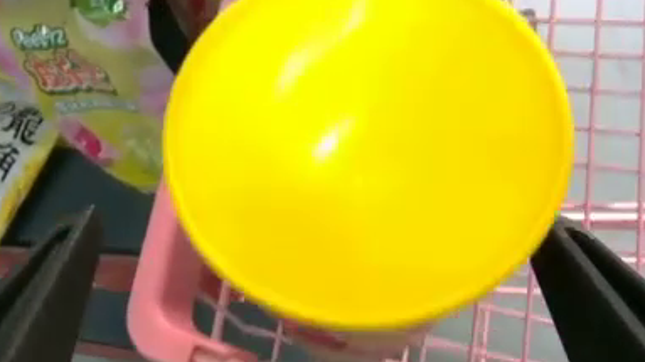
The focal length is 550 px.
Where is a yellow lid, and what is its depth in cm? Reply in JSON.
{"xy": [369, 125], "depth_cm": 9.0}
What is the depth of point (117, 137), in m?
0.397
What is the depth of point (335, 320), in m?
0.085
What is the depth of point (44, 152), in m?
0.487
